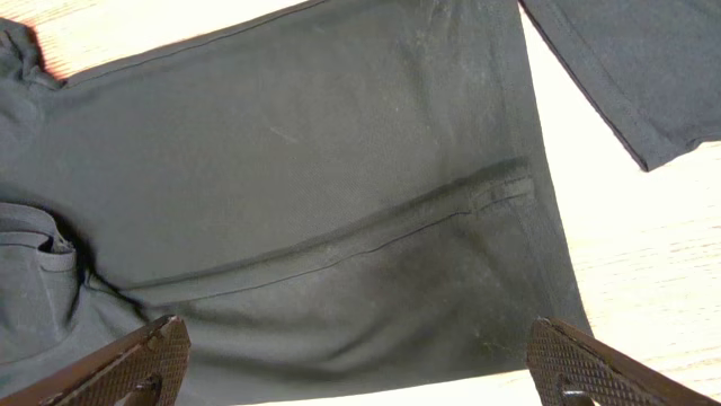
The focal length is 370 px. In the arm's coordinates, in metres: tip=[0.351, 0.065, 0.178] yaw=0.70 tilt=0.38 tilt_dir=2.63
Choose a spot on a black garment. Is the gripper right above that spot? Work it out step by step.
Black garment: at (288, 169)
Spot straight below the gripper: (392, 230)
Gap right in the image ≈ -0.083 m
Gap up in the image ≈ 0.046 m
Image right, in the arm's axes = (cos(yaw), sin(yaw)) = (cos(0.70), sin(0.70)) = (0.765, 0.644)
Image up, in the arm's axes = (-sin(yaw), cos(yaw)) = (-0.644, 0.765)
Move = gap right · image right + gap up · image up = -0.083 · (0.765, 0.644) + 0.046 · (-0.644, 0.765) = (-0.093, -0.018) m
New position = tip + move = (0.351, 0.065) + (-0.093, -0.018) = (0.258, 0.047) m
Length of the move = √((-0.093)² + (-0.018)²) = 0.095 m
Lined up (within 0.02 m)? 0.095 ≥ 0.02, so no
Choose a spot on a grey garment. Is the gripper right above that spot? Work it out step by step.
Grey garment: at (637, 49)
Spot straight below the gripper: (392, 230)
Gap right in the image ≈ 0.162 m
Gap up in the image ≈ 0.127 m
Image right, in the arm's axes = (cos(yaw), sin(yaw)) = (cos(0.70), sin(0.70)) = (0.765, 0.644)
Image up, in the arm's axes = (-sin(yaw), cos(yaw)) = (-0.644, 0.765)
Move = gap right · image right + gap up · image up = 0.162 · (0.765, 0.644) + 0.127 · (-0.644, 0.765) = (0.042, 0.201) m
New position = tip + move = (0.351, 0.065) + (0.042, 0.201) = (0.393, 0.266) m
Length of the move = √(0.042² + 0.201²) = 0.205 m
Lined up (within 0.02 m)? 0.205 ≥ 0.02, so no
